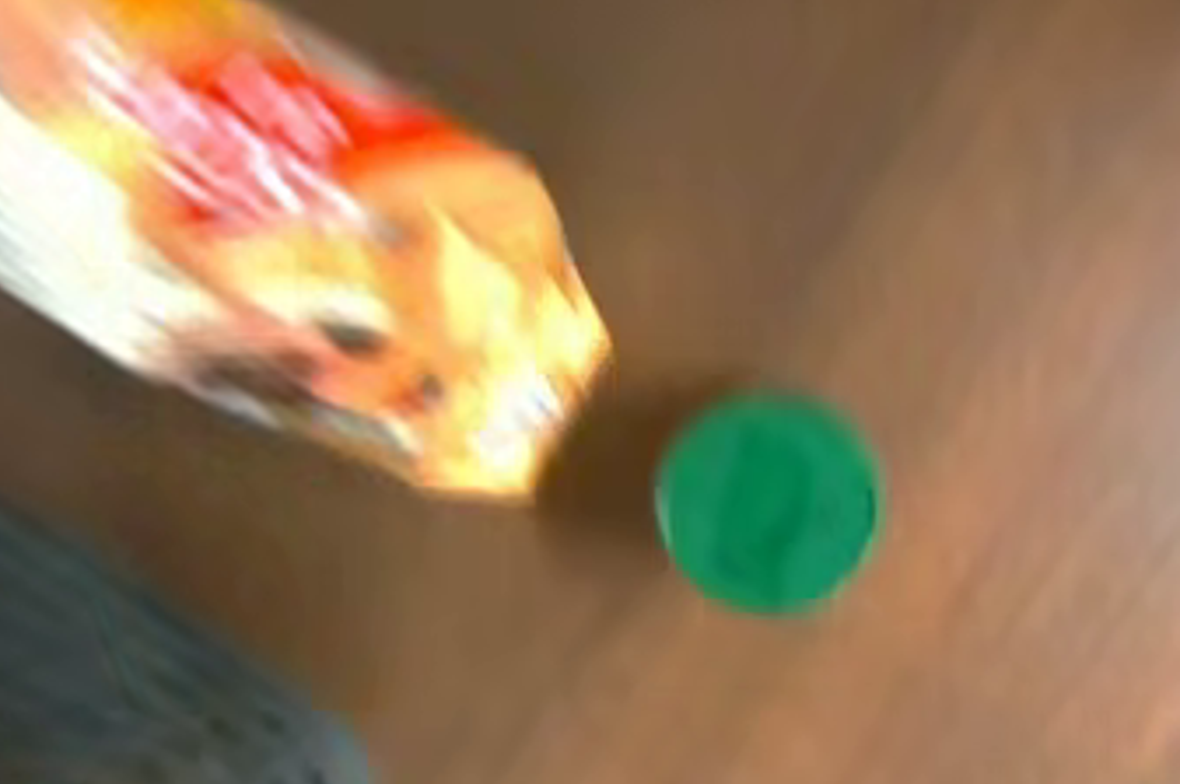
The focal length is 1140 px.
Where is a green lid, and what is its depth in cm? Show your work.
Position in the image: (768, 498)
Edges: (653, 502), (880, 502)
Apparent size = 880 - 653 = 227 px
True size: about 6.7 cm
Depth = focal length * true size / apparent size = 1140 * 6.7 / 227 = 33.6 cm
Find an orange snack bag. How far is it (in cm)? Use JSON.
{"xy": [215, 201], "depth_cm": 30.3}
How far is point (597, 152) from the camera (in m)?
0.421
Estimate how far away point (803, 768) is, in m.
0.422
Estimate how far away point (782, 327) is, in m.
0.414
